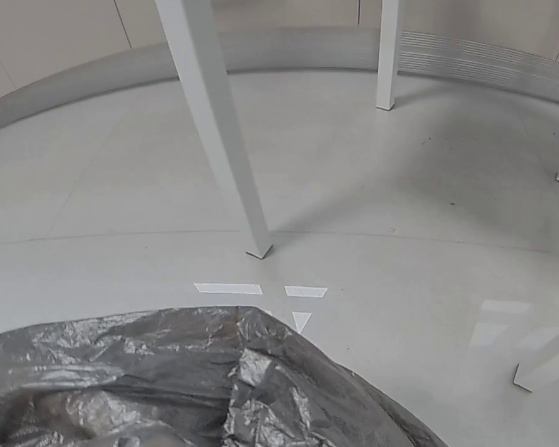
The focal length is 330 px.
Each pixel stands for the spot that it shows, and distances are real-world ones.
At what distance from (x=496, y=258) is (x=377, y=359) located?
20.5cm

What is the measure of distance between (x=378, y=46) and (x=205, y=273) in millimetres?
557

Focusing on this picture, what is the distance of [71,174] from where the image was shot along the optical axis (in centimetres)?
61.2

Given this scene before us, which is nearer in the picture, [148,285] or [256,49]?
[148,285]

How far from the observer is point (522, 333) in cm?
27.5

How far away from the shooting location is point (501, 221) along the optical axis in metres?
0.381

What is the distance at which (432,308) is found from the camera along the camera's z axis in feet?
1.032

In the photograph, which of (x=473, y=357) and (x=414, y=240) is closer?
(x=473, y=357)

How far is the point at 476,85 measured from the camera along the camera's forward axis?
2.058 feet

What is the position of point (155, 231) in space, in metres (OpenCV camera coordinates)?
(-0.171, 0.006, 0.458)

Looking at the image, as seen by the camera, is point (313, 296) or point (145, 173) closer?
point (313, 296)

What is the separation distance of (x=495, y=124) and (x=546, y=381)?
48.6cm

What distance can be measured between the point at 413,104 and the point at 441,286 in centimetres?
39.2

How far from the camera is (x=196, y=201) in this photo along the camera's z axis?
48.3 centimetres

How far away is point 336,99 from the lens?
61.9cm

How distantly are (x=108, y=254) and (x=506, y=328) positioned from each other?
0.516m

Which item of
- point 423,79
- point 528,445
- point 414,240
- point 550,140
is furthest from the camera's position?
point 423,79

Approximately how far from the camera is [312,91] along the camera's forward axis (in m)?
0.651

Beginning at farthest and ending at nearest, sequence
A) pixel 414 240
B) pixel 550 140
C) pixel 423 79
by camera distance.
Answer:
1. pixel 423 79
2. pixel 550 140
3. pixel 414 240

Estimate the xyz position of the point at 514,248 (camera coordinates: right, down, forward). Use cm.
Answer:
(29.4, 1.6, 34.9)

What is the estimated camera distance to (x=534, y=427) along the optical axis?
0.209 meters

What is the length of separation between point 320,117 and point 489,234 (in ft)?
1.134

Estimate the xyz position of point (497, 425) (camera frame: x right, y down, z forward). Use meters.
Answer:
(0.203, 0.181, 0.219)
